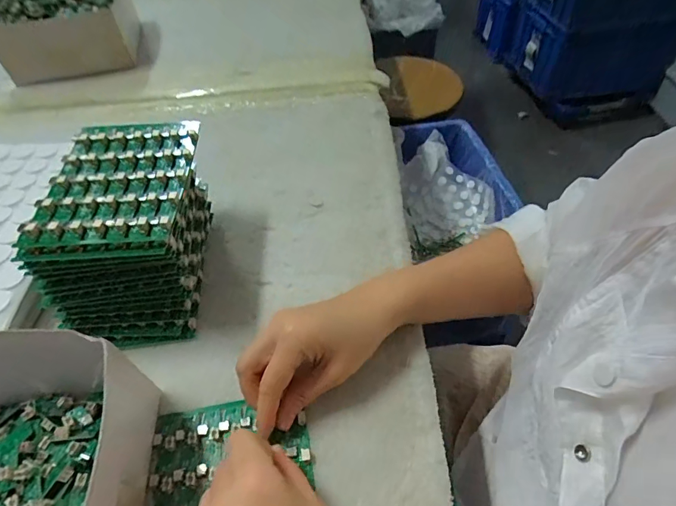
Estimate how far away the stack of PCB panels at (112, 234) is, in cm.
40.3
